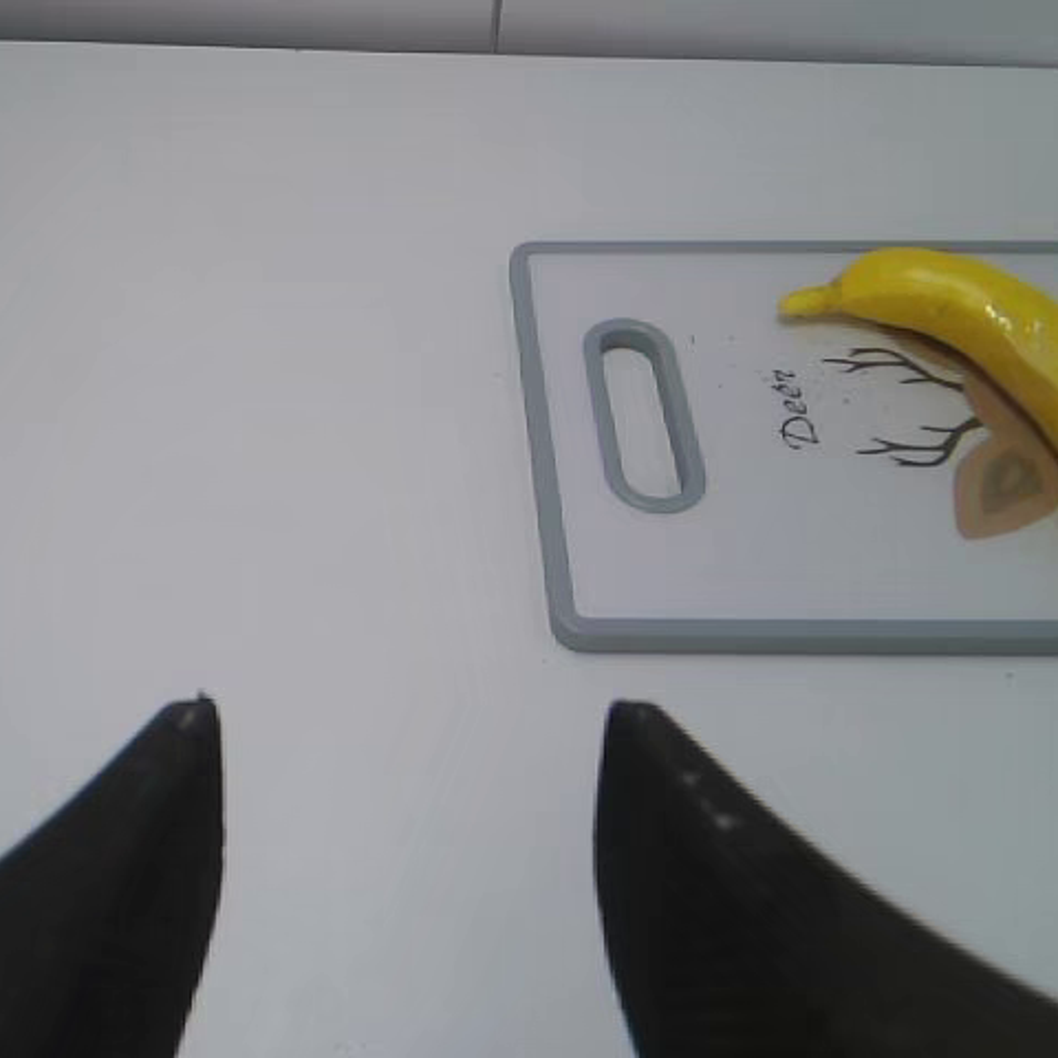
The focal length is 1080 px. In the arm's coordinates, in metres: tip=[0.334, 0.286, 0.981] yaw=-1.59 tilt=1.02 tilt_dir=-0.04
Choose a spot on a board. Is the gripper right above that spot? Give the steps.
Board: at (737, 598)
Spot straight below the gripper: below the picture
Offset right in the picture ≈ 0.132 m
Offset up in the picture ≈ 0.171 m
Picture right, in the arm's axes = (cos(yaw), sin(yaw)) = (cos(-1.59), sin(-1.59)) = (-0.019, -1.000)
Picture up, in the arm's axes = (-sin(yaw), cos(yaw)) = (1.000, -0.019)
Move = offset right × picture right + offset up × picture up = 0.132 × (-0.019, -1.000) + 0.171 × (1.000, -0.019) = (0.168, -0.135) m
Goal = tip + move = (0.334, 0.286) + (0.168, -0.135) = (0.502, 0.151) m
Distance to move = √(0.168² + (-0.135)²) = 0.216 m
Lined up (within 0.02 m)? 0.216 ≥ 0.02, so no
